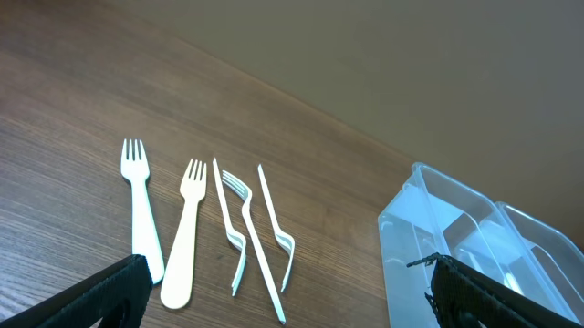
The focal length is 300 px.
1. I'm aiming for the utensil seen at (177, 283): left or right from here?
left
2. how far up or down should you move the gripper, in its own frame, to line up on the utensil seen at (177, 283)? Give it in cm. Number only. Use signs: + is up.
-11.6
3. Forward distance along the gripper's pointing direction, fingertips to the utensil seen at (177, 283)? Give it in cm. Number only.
9.7
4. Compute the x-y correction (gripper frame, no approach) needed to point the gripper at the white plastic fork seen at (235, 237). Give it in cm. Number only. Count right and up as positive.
[-5.5, -11.7]
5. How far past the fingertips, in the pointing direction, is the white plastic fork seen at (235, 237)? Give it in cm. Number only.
15.5
